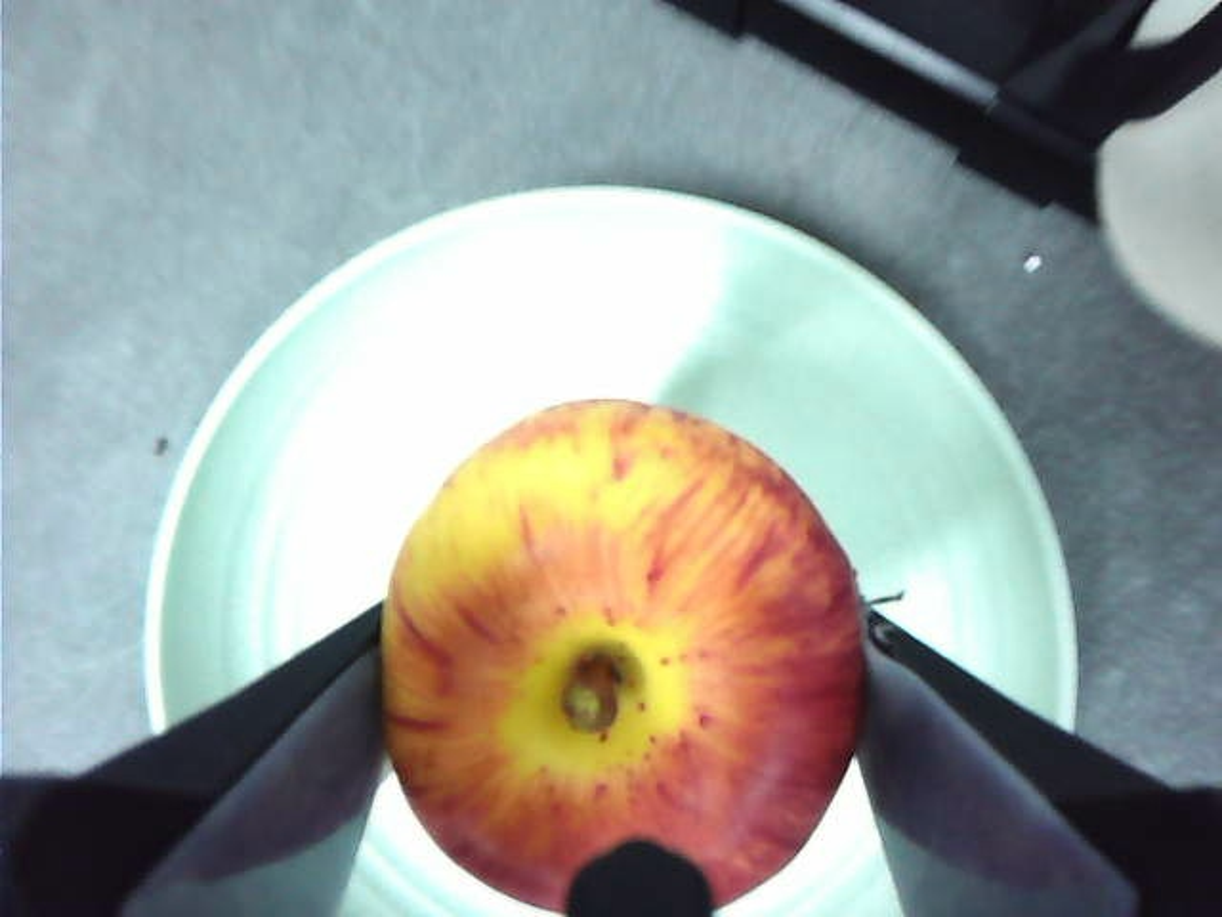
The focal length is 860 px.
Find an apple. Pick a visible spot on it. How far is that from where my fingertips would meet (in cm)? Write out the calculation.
Where the fingertips would meet: pixel (625, 622), depth ≈ 13.4 cm
Apple: pixel (621, 631), depth ≈ 9.9 cm
Forward = object depth − fingertip depth = 9.9 − 13.4 = -3.5 cm
Right of the fingertips ≈ 0.0 cm
Down from the fingertips ≈ -0.6 cm
Distance = √(forward² + right² + down²) = √((-3.5)² + 0.0² + (-0.6)²) = 3.6 cm
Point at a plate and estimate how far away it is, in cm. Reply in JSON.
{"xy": [506, 306], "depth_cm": 20.3}
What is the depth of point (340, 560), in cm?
21.1
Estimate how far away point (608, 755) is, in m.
0.10
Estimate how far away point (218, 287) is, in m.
0.23
